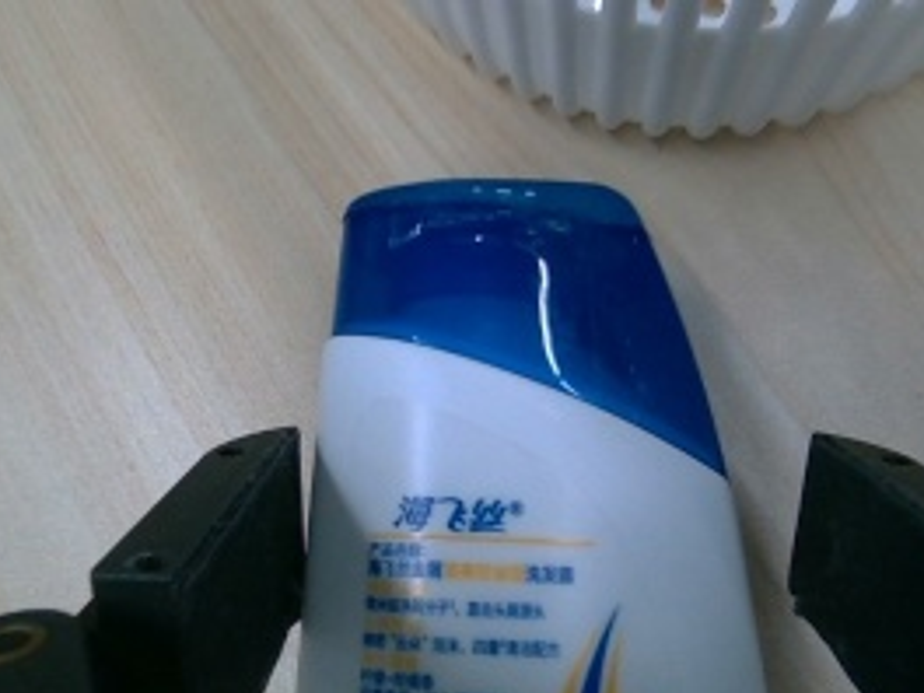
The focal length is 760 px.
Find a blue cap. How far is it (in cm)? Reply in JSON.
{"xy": [523, 299], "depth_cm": 9.1}
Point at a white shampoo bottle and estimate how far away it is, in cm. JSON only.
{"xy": [540, 579], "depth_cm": 8.5}
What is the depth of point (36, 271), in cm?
13.7
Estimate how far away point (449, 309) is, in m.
0.091
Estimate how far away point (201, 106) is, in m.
0.140
